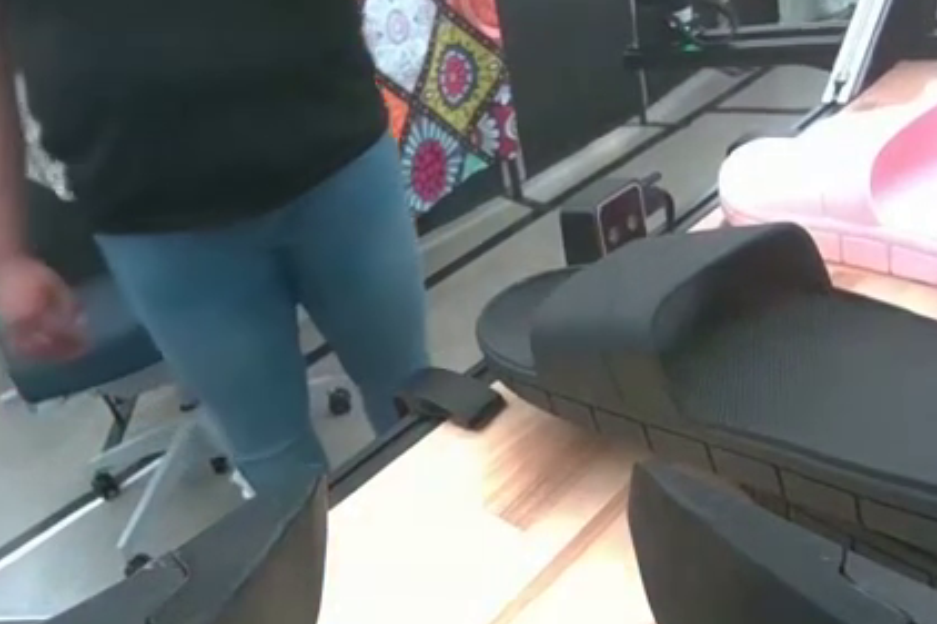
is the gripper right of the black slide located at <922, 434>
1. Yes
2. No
2. No
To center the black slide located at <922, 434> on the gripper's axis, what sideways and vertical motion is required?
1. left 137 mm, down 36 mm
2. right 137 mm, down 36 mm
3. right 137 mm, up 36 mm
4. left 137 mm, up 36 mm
2. right 137 mm, down 36 mm
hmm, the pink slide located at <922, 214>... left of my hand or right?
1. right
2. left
1. right
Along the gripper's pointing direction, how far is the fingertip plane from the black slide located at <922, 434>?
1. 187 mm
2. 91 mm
2. 91 mm
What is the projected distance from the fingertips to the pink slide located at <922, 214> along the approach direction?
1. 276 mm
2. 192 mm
1. 276 mm
